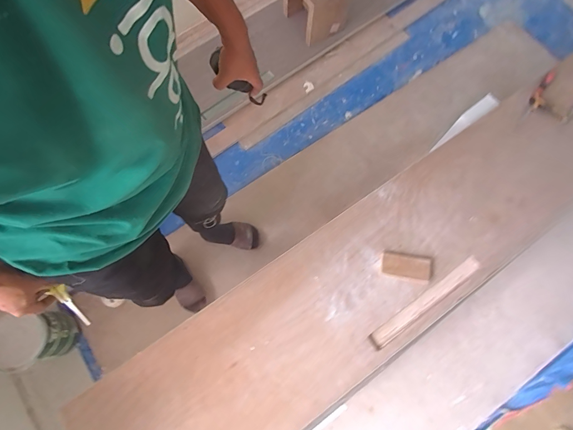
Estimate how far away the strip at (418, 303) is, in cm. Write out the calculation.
Edges: (373, 343), (478, 261)
Physical size ≈ 38.4 cm
Apparent size = √((478 − 373)² + (343 − 261)²) = 133 px
Focal length ≈ 320 px
Distance = focal length × physical size / apparent size = 320 × 38.4 / 133 = 92.4 cm
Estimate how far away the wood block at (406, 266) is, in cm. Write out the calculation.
Edges: (381, 262), (432, 270)
Physical size ≈ 15.0 cm
Apparent size = √((432 − 381)² + (270 − 262)²) = 52 px
Distance = focal length × physical size / apparent size = 320 × 15.0 / 52 = 92.3 cm
